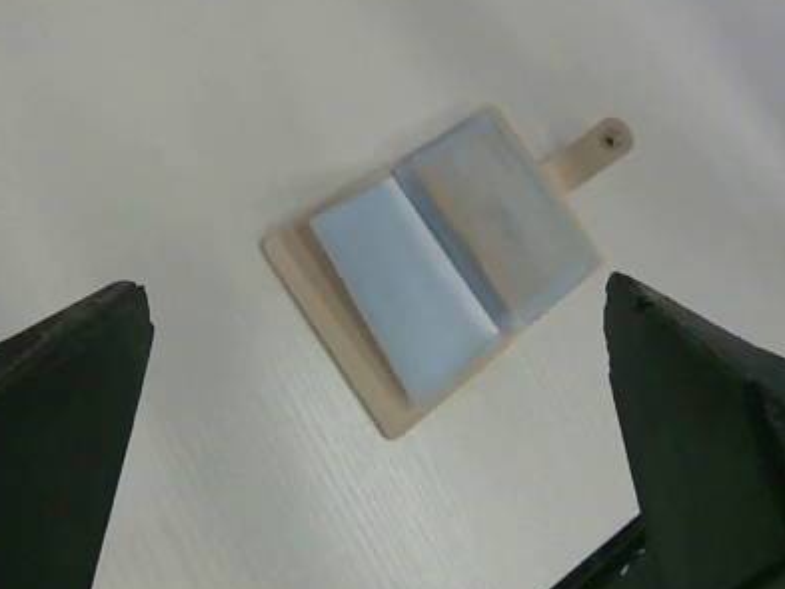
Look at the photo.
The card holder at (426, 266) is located 21.4 cm from the end effector's fingertips.
